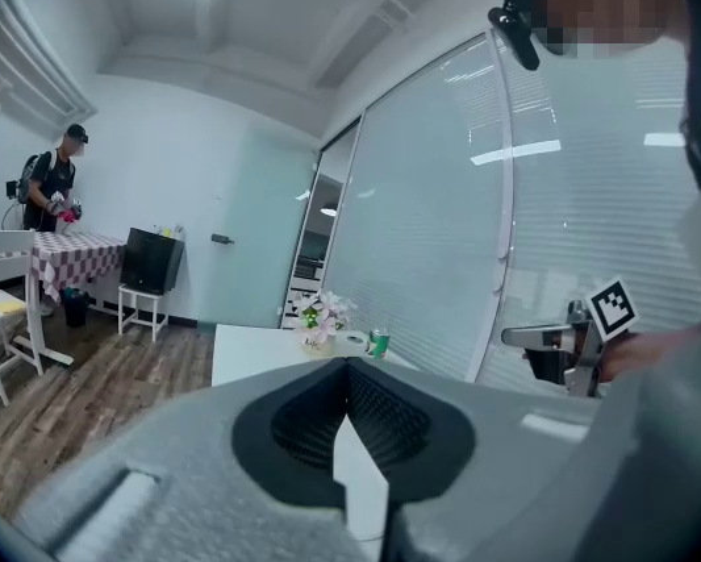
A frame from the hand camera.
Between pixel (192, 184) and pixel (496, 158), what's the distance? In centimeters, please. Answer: 245.7
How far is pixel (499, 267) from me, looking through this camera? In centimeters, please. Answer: 50.9
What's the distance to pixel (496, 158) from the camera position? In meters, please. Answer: 0.522
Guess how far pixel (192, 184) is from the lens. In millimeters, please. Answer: 1573
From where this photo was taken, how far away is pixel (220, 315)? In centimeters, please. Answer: 199.0
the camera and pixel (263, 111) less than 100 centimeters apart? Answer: No.
